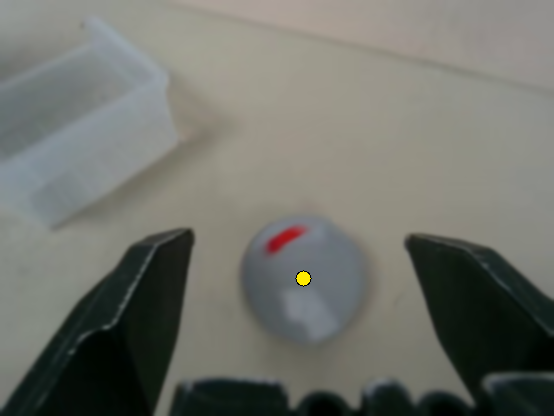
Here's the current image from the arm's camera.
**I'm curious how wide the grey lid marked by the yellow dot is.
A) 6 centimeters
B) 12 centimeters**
A

